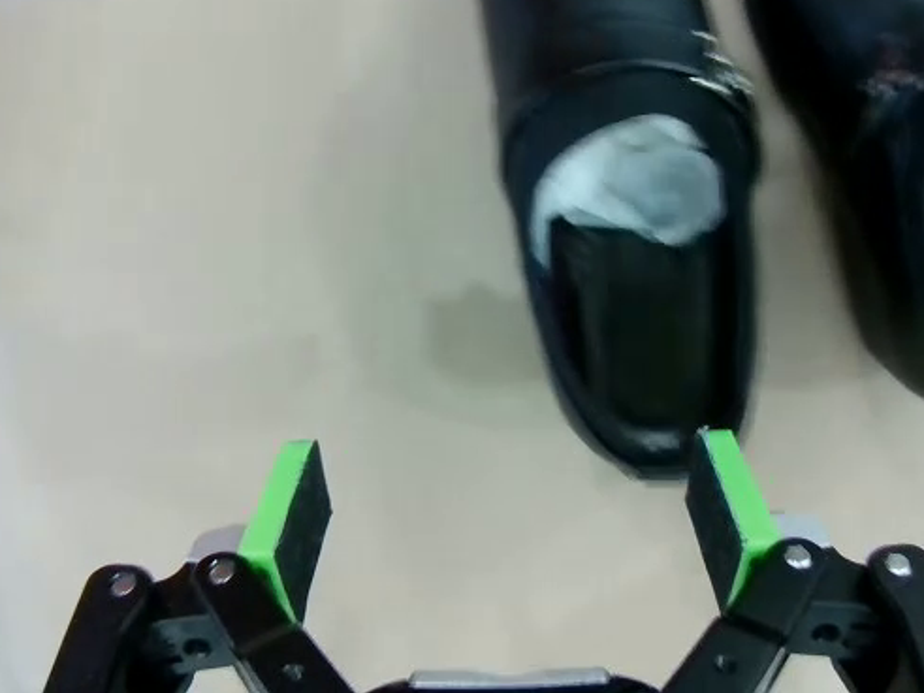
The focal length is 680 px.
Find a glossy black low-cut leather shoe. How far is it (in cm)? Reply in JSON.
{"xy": [625, 112], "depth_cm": 17.6}
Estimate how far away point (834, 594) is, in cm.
8.4
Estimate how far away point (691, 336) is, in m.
0.197
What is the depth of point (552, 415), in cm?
28.3
